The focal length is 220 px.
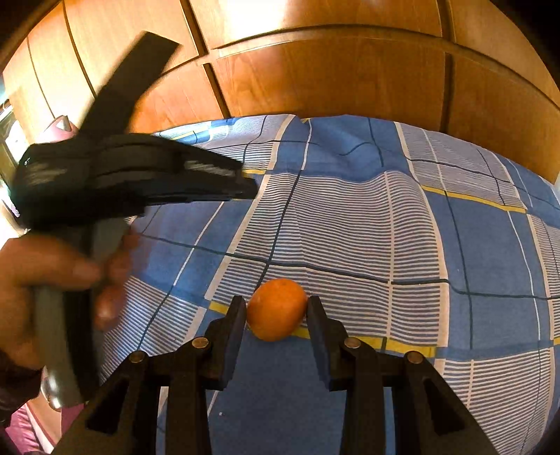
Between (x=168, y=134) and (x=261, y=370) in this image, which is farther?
(x=168, y=134)

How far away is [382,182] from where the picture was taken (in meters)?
0.177

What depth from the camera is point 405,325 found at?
109 millimetres

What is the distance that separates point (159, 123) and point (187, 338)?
1.524ft

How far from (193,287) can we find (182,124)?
381 millimetres

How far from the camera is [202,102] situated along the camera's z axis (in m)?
0.331

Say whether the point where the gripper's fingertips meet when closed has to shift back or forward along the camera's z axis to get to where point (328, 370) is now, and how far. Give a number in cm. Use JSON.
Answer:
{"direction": "back", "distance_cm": 6.3}

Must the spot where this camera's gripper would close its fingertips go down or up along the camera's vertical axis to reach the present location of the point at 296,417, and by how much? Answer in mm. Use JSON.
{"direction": "down", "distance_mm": 63}

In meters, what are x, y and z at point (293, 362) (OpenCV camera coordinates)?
(0.011, 0.072, 0.117)

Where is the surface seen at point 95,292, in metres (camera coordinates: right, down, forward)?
(-0.091, 0.024, 0.078)

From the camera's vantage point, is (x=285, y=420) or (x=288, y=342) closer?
(x=285, y=420)

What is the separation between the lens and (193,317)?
0.495 ft

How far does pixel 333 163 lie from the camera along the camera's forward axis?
0.216 m

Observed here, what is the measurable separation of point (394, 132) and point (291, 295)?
0.821 feet

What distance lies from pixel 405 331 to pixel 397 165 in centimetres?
16.0

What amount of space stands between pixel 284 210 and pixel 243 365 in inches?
5.24

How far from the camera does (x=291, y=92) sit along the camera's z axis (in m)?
0.283

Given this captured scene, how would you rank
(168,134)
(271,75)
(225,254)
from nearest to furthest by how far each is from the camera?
(225,254), (271,75), (168,134)

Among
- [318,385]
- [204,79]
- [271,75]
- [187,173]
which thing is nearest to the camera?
[187,173]

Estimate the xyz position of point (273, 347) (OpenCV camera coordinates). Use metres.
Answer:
(-0.001, 0.065, 0.126)

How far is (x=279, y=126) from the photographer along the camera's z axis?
0.263 m

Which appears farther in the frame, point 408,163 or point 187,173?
point 408,163

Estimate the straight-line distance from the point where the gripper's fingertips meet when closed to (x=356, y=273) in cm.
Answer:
6.0

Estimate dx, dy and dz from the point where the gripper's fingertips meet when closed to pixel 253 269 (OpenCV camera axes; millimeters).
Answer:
(-18, -17, 38)

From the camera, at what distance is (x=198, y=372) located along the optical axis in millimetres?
61

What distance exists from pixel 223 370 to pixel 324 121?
1.020ft

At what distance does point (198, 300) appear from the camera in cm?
16.0
